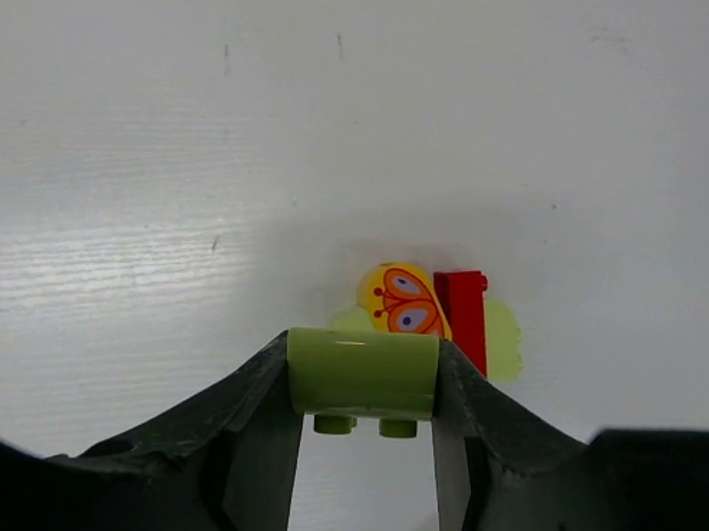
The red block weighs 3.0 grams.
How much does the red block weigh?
The red block weighs 3.0 grams.
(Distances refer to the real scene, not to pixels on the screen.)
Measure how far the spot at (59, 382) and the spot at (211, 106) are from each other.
Measured point to point, the spot at (59, 382) and the spot at (211, 106) are 17.0 centimetres apart.
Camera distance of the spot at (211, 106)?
Along the camera's viewing axis, the spot at (211, 106) is 31.9 centimetres out.
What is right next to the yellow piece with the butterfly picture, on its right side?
A red block is right next to it.
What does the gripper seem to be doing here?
It seems to be picking up or stacking toy building blocks.
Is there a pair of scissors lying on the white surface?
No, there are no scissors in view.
